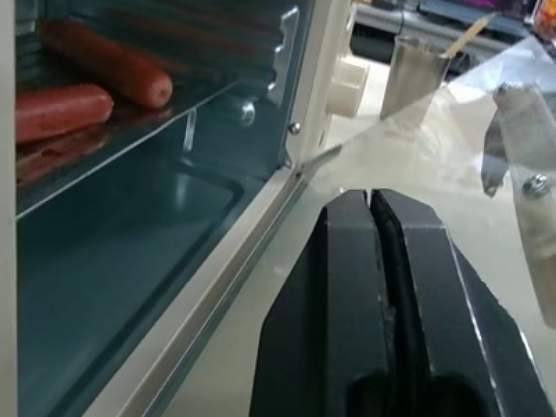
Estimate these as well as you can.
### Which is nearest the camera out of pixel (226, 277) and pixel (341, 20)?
pixel (226, 277)

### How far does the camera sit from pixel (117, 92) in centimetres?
29.9 centimeters

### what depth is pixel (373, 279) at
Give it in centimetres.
7.0 centimeters

